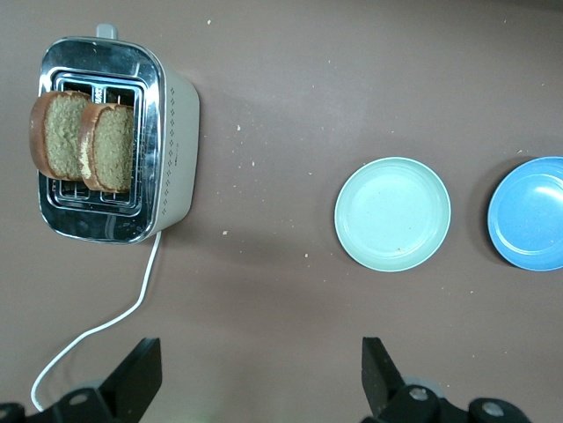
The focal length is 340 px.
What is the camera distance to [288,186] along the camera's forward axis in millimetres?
595

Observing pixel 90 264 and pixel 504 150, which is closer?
pixel 504 150

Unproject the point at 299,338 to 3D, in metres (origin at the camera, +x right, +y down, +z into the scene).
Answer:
(0.029, 0.232, 0.639)

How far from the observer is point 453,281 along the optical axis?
0.617 metres

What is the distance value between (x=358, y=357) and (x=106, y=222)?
498 mm

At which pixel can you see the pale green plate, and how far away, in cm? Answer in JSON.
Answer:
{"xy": [391, 213], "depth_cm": 59.1}

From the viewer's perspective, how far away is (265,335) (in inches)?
25.18

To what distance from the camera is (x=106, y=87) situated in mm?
403

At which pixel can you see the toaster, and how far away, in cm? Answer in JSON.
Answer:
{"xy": [171, 150], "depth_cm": 45.0}

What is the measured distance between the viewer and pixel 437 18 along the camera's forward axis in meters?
0.548

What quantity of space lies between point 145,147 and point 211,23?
0.909ft

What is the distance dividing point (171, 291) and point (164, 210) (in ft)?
0.741

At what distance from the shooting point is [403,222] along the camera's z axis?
1.946 feet

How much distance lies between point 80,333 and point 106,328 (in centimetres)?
5.4

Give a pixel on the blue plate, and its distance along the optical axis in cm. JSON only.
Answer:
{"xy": [531, 214], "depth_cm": 58.4}

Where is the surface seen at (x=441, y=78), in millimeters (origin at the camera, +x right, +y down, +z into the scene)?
(261, -227, 562)

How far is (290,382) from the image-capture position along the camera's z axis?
0.654 meters

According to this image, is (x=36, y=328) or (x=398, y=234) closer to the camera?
(x=398, y=234)

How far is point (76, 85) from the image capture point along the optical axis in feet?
1.330
